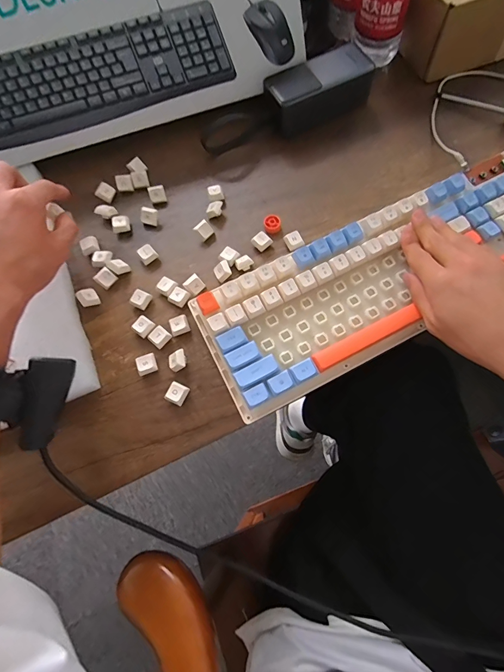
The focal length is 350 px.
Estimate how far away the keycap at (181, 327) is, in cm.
35.2
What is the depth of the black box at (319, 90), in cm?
43.1
